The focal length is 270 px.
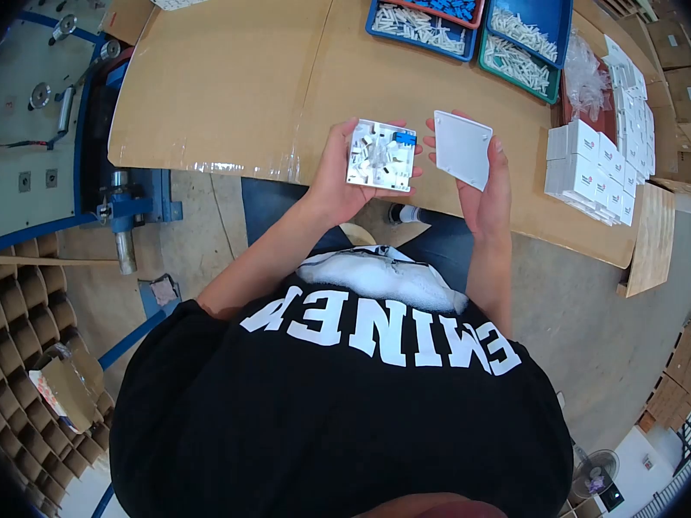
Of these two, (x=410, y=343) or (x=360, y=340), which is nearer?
(x=360, y=340)

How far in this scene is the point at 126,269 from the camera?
1.037 m

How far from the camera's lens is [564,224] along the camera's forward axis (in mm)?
530

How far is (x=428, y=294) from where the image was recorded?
325mm

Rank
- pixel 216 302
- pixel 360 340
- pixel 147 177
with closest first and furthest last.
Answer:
pixel 360 340 → pixel 216 302 → pixel 147 177

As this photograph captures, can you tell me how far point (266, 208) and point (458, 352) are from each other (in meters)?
0.437

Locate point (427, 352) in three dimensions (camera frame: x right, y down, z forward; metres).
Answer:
(0.080, 0.092, 0.241)

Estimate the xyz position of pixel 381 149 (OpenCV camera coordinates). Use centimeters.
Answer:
(4.7, -14.2, 32.3)

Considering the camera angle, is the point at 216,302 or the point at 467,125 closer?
the point at 467,125

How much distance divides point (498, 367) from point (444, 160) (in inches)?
10.78

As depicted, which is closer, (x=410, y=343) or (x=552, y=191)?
(x=410, y=343)

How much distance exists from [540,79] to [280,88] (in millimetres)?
626

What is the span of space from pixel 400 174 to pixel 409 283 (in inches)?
5.73

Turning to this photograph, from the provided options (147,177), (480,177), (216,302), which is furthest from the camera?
(147,177)

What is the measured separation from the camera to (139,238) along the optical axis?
4.033ft

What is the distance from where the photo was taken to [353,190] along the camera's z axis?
1.138 ft

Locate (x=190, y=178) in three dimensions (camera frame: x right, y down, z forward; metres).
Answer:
(-0.831, -0.421, 1.194)

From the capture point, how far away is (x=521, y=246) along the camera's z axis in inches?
48.41

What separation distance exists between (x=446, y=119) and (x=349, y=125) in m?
0.119

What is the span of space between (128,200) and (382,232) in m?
1.337

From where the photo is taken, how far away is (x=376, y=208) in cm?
121.6

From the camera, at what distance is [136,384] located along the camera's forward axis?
49.35 inches

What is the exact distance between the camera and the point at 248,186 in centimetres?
56.0
